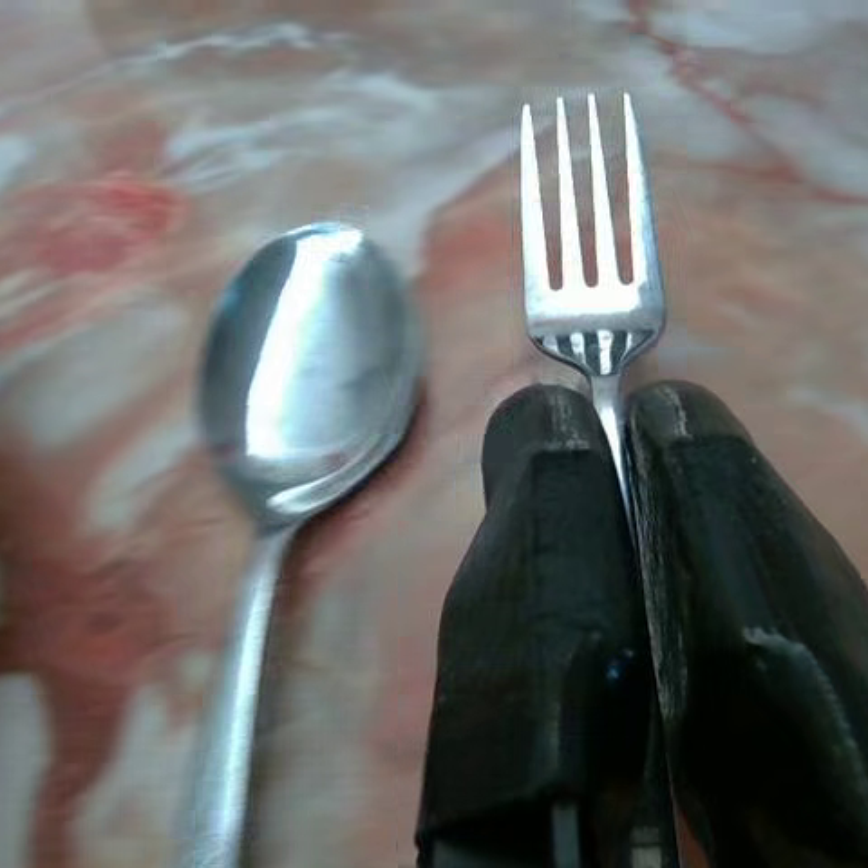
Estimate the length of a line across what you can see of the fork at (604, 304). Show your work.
True size: about 2.6 cm
Edge pixels: (525, 309), (664, 302)
Size in the image = sqrt((664 - 525)^2 + (309 - 302)^2) = 139 px
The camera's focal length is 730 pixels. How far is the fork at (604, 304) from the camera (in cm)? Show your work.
Depth = focal length * true size / size in the image = 730 * 2.6 / 139 = 13.7 cm
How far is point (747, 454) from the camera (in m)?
0.077
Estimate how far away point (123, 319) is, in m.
0.158
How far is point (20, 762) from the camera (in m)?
0.101
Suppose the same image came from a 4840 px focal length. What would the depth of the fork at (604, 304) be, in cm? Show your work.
Depth = focal length * true size / size in the image = 4840 * 2.6 / 139 = 90.5 cm
